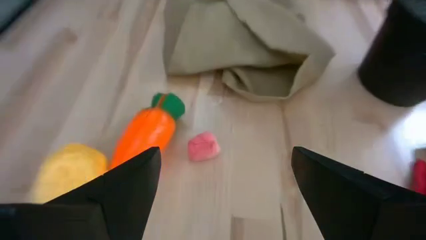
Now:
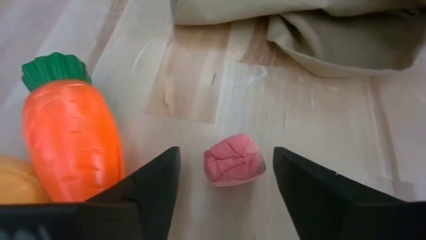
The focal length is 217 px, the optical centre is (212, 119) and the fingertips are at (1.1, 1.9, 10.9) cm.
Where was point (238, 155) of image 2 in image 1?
[205, 141]
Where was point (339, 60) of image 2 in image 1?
[260, 92]
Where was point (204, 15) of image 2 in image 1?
[185, 69]
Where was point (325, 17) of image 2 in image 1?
[252, 68]
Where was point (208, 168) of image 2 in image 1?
[190, 149]
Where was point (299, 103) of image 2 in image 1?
[240, 116]
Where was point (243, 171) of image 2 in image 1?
[208, 149]
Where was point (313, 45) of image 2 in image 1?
[246, 84]
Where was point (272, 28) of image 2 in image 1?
[224, 76]
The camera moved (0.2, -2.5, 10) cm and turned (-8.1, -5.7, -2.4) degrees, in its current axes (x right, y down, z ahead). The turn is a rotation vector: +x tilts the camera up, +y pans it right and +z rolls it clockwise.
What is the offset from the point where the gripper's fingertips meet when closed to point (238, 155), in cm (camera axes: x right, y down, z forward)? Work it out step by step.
In image 1: (205, 141)
Lens distortion: small
With the camera's turn undone = (205, 141) rotated by (8.1, 5.7, 2.4) degrees = (226, 110)
Disparity in y = 110 - 155 = -45 px
Pixels from centre = 110 - 119 = -9 px
Depth = (focal length · move down - pixels from centre · move ahead) / disparity = (217 · (-2.5) - (-9) · 10) / (-45) = (-542.5 - (-90)) / (-45) = -452.5 / (-45) = 10.1 cm
Right of the camera = (x - centre x) · depth / focal length = (238 - 212) · 10.1 / 217 = 1.2 cm
Down from the camera = (y - centre y) · depth / focal length = (155 - 119) · 10.1 / 217 = 1.7 cm
From the fingertips = (right, down, depth) - fingertips = (1.2, 1.7, 10.1) - (1.1, 1.9, 10.9) = (0.1, -0.2, -0.8) cm
Between the fingers? yes
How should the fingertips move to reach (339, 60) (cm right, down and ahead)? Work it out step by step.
In image 1: (260, 92)
Lens distortion: small
With the camera's turn undone = (260, 92) rotated by (8.1, 5.7, 2.4) degrees = (287, 61)
Disparity in x = 287 - 339 = -52 px
Pixels from centre = 287 - 212 = 75 px
Depth = (focal length · move right - pixels from centre · move ahead) / disparity = (217 · 0.2 - 75 · 10) / (-52) = (43.4 - 750) / (-52) = -706.6 / (-52) = 13.6 cm
Right of the camera = (x - centre x) · depth / focal length = (339 - 212) · 13.6 / 217 = 8.0 cm
Down from the camera = (y - centre y) · depth / focal length = (60 - 119) · 13.6 / 217 = -3.7 cm
From the fingertips = (right, down, depth) - fingertips = (8.0, -3.7, 13.6) - (1.1, 1.9, 10.9) = (6.9, -5.6, 2.7) cm
Between the fingers? no
